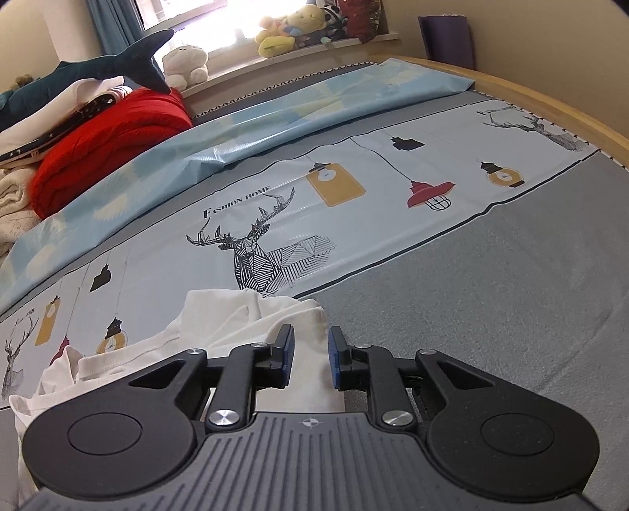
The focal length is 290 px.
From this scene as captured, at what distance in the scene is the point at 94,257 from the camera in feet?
1.712

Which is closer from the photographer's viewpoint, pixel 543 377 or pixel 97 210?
pixel 543 377

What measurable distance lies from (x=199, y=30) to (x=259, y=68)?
2.708 feet

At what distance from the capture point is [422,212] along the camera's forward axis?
1.147 ft

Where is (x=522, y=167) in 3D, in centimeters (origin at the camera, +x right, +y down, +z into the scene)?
(33.7, -15.4, 36.5)

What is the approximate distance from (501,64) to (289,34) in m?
0.933

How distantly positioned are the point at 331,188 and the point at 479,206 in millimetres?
217

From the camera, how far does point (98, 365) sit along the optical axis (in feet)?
0.943

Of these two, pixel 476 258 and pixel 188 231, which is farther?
pixel 188 231

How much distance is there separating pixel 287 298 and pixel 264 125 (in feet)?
1.852

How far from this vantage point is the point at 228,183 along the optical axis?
54.9 centimetres

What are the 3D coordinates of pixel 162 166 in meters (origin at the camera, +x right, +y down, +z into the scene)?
(-0.387, -0.253, 0.670)

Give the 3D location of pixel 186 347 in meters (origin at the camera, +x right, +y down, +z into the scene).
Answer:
(-0.132, 0.088, 0.283)

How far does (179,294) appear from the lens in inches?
14.26

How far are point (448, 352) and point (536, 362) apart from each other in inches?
3.30

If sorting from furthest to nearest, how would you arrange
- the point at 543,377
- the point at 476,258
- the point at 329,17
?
the point at 329,17 → the point at 476,258 → the point at 543,377

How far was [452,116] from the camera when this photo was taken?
0.538 m

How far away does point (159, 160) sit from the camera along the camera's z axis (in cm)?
67.4

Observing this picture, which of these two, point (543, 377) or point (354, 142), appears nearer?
point (543, 377)

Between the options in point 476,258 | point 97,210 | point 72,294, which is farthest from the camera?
point 97,210

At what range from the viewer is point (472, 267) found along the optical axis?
0.895ft

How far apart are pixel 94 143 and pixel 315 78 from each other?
905mm

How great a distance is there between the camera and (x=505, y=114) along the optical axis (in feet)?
1.649
